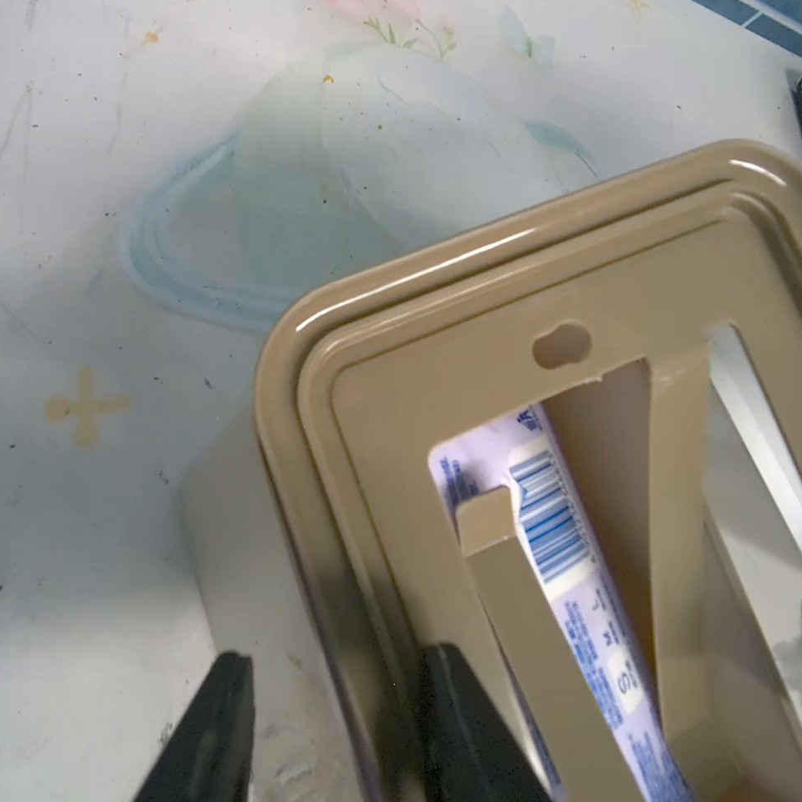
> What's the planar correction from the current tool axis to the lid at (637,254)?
In the gripper frame, pointing the fingers straight at the lid at (637,254) calls for a shift of 6 cm right and 5 cm up.
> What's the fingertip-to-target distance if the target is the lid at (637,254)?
The gap from the gripper tips to the lid at (637,254) is around 9 cm.
